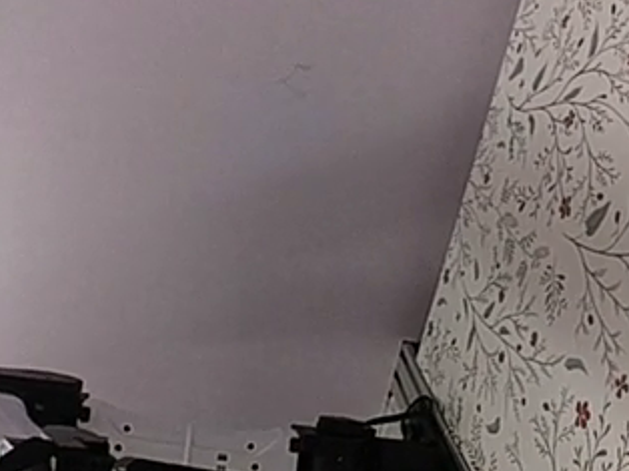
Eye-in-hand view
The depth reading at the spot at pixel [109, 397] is 32 inches.
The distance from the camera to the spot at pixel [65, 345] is 32 inches.
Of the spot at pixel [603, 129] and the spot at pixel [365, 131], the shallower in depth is the spot at pixel [603, 129].
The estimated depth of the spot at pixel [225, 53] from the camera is 29 inches.
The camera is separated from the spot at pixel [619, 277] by 16 inches.
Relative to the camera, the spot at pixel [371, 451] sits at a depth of 24 inches.
